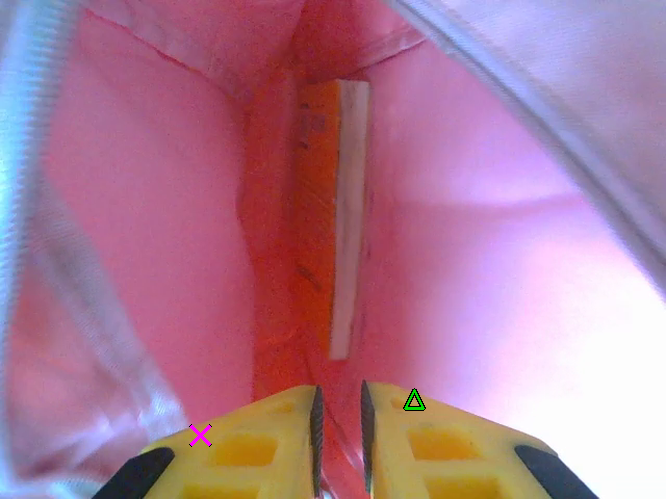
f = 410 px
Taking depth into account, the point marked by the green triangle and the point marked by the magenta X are 39 mm apart.
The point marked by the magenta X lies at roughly 67 mm from the camera.
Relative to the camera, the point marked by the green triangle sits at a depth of 79 mm.
